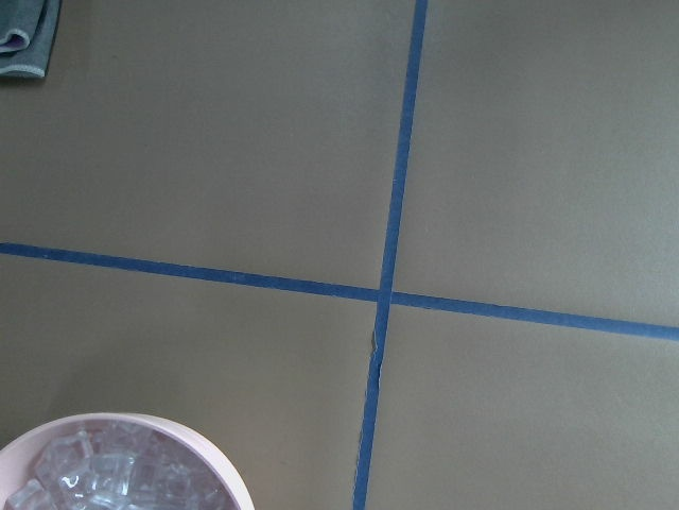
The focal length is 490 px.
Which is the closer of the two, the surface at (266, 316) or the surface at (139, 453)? surface at (139, 453)
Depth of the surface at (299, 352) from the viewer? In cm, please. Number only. 39.5
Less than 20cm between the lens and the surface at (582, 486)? no
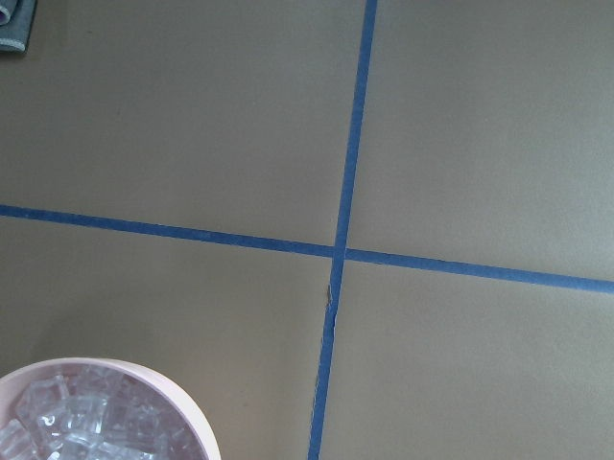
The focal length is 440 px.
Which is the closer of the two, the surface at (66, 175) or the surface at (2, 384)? surface at (2, 384)
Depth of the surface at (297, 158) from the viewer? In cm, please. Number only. 39.9
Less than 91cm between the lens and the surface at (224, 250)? yes
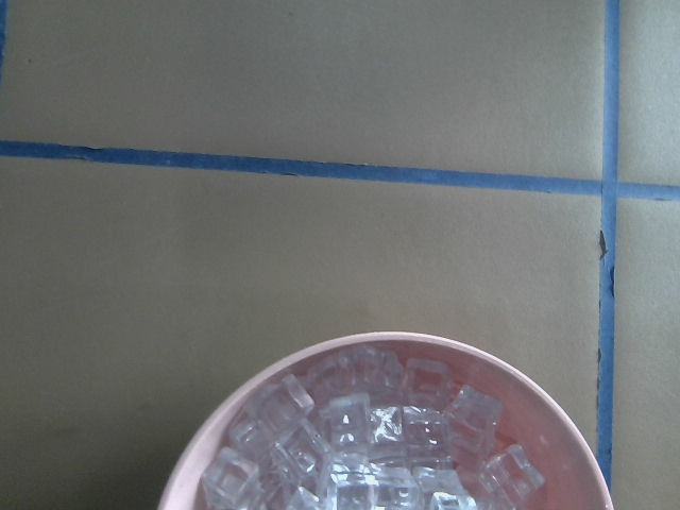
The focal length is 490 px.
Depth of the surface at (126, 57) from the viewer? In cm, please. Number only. 31.8
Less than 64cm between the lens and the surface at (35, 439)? yes
